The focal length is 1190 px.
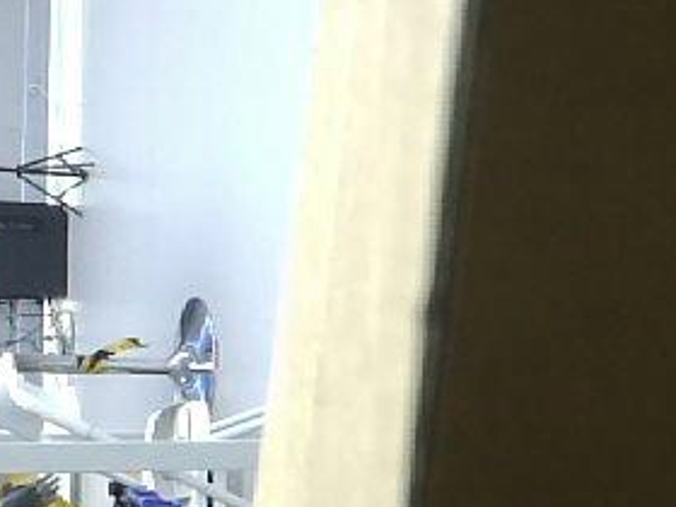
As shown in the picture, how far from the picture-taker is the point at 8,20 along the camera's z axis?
5499mm

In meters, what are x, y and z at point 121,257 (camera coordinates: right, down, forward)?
(-0.835, 0.015, 4.598)

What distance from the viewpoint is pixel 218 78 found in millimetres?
3651

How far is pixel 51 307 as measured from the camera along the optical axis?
5.377 meters

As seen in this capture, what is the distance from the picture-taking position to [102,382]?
3.777m

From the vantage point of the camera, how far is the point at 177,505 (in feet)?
7.817

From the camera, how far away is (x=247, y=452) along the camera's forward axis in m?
1.851

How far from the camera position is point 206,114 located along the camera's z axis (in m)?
3.735

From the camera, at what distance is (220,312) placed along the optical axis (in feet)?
11.555

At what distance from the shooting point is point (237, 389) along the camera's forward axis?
335.7 centimetres
